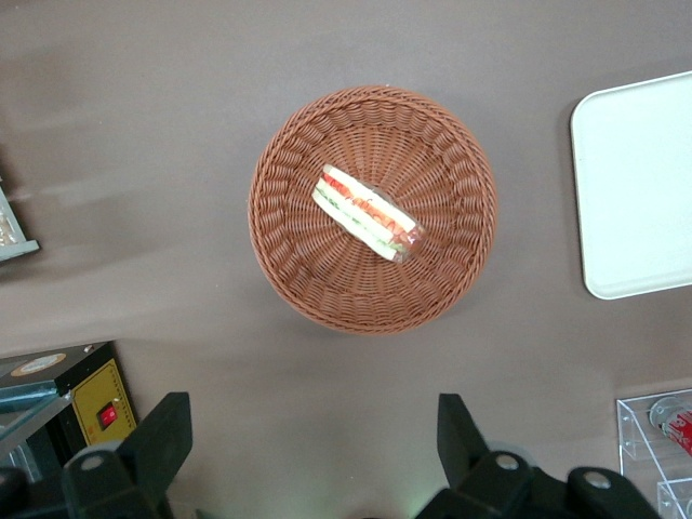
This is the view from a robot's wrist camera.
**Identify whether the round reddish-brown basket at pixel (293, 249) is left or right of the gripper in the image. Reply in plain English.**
With respect to the fingers, the round reddish-brown basket at pixel (293, 249) is located on the left.

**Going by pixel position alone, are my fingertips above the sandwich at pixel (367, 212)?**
No.

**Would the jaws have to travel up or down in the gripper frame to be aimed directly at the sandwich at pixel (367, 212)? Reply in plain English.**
For pointing at the sandwich at pixel (367, 212), the required vertical shift in gripper coordinates is up.

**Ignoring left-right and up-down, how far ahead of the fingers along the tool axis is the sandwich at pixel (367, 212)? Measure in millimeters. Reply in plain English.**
Moving straight along its axis, the tool tip reaches the level of the sandwich at pixel (367, 212) after 302 millimeters.

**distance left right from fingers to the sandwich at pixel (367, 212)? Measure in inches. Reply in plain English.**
The side offset from the fingertips to the sandwich at pixel (367, 212) works out to 1.3 inches to the right.

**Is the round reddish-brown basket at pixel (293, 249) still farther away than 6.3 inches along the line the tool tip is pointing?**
yes

